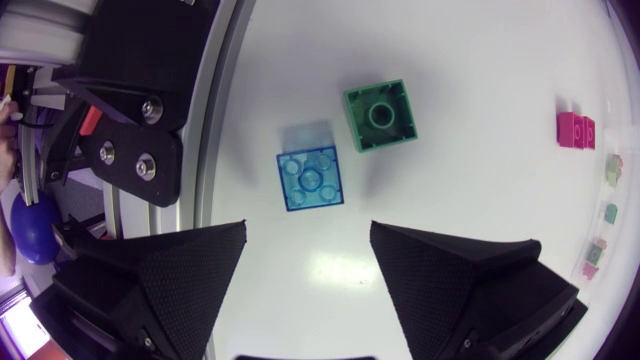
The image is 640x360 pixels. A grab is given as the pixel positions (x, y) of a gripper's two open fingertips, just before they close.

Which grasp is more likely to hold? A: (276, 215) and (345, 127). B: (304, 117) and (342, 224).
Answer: B

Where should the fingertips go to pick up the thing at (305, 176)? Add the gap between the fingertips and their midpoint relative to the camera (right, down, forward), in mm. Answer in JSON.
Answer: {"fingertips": [[302, 109], [325, 235]], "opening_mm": 77, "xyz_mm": [2, 4, 131]}

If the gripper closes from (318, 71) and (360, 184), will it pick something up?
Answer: No

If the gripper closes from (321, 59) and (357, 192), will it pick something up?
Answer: No

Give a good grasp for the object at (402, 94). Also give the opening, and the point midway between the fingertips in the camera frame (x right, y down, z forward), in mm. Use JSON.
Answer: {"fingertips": [[323, 65], [418, 172]], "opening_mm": 84, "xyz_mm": [35, -28, 123]}

